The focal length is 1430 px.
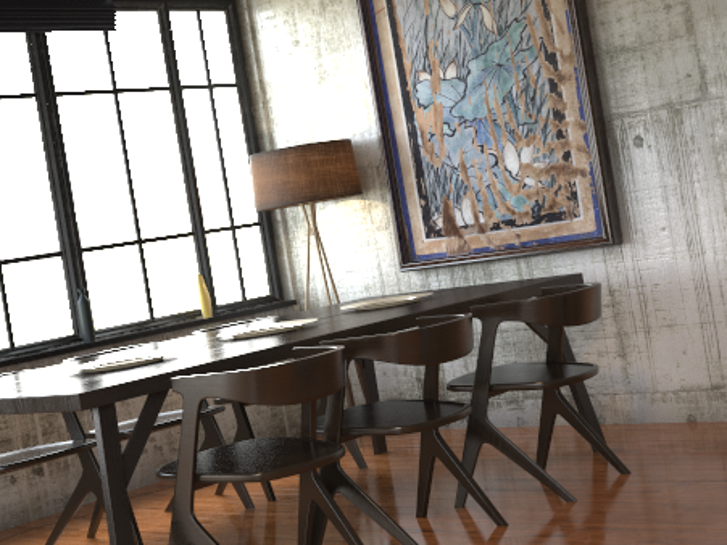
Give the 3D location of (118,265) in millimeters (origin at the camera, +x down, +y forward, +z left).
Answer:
(-49, 9453, 1637)

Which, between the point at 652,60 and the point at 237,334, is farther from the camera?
the point at 652,60

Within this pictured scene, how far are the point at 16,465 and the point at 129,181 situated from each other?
3255 millimetres

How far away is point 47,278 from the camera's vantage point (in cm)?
899

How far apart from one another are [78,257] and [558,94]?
10.5 feet

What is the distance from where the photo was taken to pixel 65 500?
28.9ft

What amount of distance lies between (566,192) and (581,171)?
165mm

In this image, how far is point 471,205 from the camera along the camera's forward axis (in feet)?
31.1

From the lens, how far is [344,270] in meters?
10.3

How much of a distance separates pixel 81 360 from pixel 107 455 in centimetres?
186

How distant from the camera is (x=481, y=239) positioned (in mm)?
9451

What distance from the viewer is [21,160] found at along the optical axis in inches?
351

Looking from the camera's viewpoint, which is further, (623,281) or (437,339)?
(623,281)

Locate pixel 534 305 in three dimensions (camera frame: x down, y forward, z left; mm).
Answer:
(158, 6990, -810)

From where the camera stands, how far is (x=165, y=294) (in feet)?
32.0

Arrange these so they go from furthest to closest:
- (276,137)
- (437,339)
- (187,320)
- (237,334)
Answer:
(276,137)
(187,320)
(237,334)
(437,339)

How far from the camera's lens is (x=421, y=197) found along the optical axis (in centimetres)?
971

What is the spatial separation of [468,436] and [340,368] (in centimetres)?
154

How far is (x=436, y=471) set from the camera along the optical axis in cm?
832

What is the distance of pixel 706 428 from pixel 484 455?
127 cm

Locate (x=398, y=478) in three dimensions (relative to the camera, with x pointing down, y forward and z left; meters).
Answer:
(1.18, 8.27, -0.20)

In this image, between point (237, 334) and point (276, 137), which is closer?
point (237, 334)

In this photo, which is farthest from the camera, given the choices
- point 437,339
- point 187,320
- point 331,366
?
point 187,320
